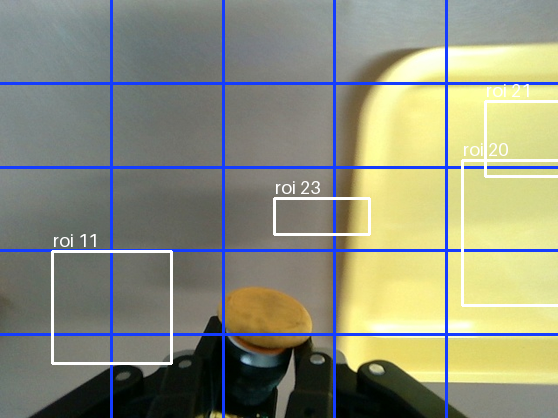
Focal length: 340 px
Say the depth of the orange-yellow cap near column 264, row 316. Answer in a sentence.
Seen from the camera, the orange-yellow cap near column 264, row 316 lies at a depth of 12.7 cm.
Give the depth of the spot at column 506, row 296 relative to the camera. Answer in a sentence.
In this image, the depth of the spot at column 506, row 296 is roughly 27.2 cm.
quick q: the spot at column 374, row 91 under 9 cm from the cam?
Nope.
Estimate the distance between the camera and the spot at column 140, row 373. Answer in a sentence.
The z-distance from the camera to the spot at column 140, row 373 is 11.2 cm.
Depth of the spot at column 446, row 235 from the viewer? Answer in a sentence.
In this image, the depth of the spot at column 446, row 235 is roughly 24.3 cm.
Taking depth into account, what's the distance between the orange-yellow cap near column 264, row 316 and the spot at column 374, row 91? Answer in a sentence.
The spot at column 374, row 91 lies at a distance from the orange-yellow cap near column 264, row 316 of about 12.7 cm.
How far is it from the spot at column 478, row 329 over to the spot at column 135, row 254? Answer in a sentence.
The real-world distance between the spot at column 478, row 329 and the spot at column 135, row 254 is approximately 29.6 cm.
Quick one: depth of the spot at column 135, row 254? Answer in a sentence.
The camera's distance to the spot at column 135, row 254 comes out to 26.1 cm.
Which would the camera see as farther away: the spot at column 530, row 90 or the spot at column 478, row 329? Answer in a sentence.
Looking at the spot at column 530, row 90 and the spot at column 478, row 329, the one further back is the spot at column 478, row 329.
